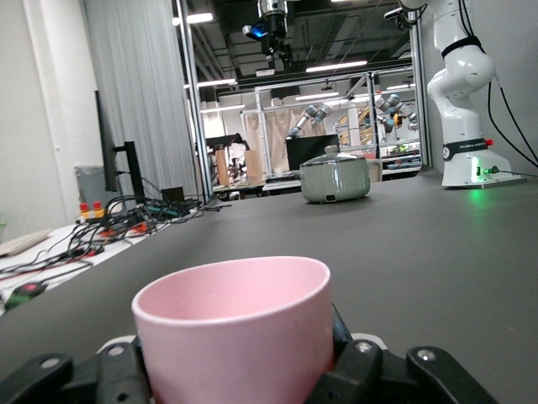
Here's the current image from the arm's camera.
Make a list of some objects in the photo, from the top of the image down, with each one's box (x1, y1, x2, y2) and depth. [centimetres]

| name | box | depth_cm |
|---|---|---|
| gray curtain | [84, 0, 198, 194] | 281.9 |
| black computer monitor | [95, 91, 145, 203] | 111.5 |
| gray pot with lid | [294, 146, 370, 203] | 108.0 |
| white keyboard | [0, 229, 52, 257] | 99.6 |

